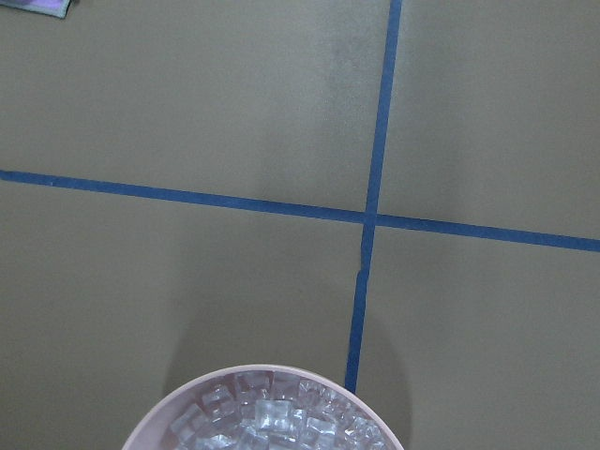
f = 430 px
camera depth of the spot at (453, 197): 15 in
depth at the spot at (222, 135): 15 in
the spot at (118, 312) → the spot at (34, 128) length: 7 in
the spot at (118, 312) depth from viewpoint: 15 in
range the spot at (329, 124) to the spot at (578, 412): 12 in
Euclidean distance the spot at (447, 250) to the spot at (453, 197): 2 in
